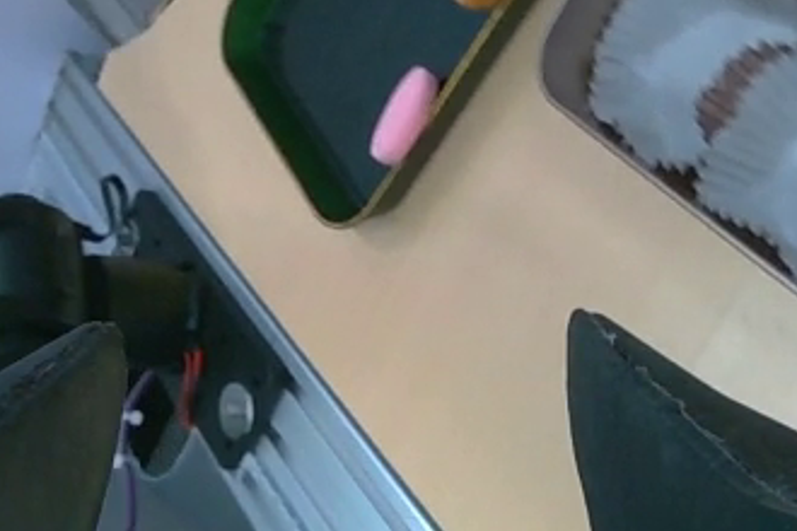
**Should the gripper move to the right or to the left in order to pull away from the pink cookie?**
left

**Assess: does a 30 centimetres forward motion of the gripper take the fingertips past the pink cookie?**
yes

